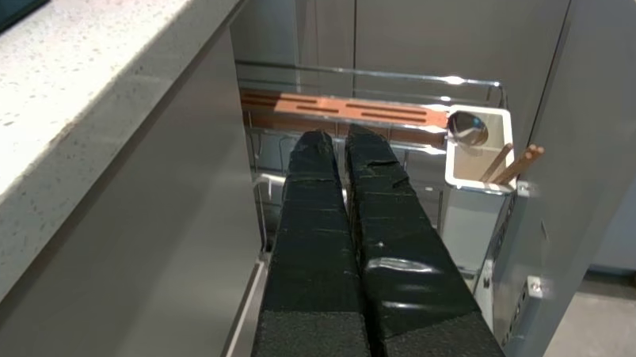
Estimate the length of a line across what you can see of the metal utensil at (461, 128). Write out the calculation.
True size ≈ 4.8 cm
Edges: (447, 128), (487, 128)
Apparent size = 487 - 447 = 40 px
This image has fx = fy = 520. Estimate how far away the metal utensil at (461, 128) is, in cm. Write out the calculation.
Distance from the camera = focal length × true size / apparent size = 520 × 4.8 / 40 = 62.4 cm
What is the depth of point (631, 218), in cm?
94.8
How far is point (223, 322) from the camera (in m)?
0.556
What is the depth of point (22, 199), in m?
0.214
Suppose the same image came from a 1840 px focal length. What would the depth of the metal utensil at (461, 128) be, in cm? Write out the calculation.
Distance from the camera = focal length × true size / apparent size = 1840 × 4.8 / 40 = 220.8 cm
